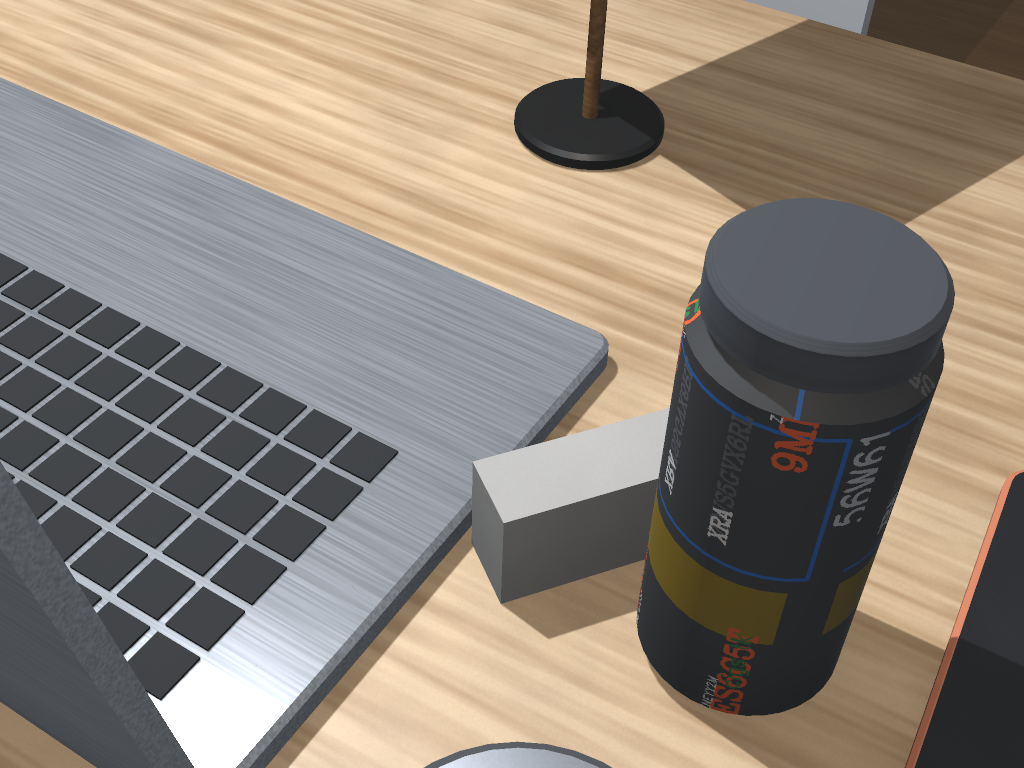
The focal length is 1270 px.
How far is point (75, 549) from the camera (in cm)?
38.4
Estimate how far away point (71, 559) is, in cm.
38.2
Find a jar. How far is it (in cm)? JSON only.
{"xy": [786, 446], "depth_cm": 28.3}
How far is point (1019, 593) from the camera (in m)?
0.388
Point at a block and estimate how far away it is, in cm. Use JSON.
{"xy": [567, 506], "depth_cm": 36.9}
